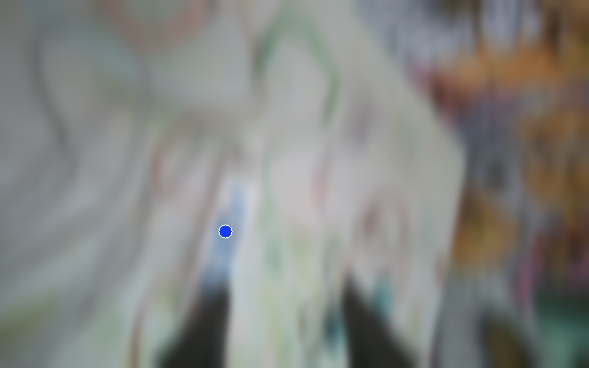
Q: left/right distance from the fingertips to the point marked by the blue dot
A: Roughly 0.070 m left.
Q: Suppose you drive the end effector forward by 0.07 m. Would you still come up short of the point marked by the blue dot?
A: yep
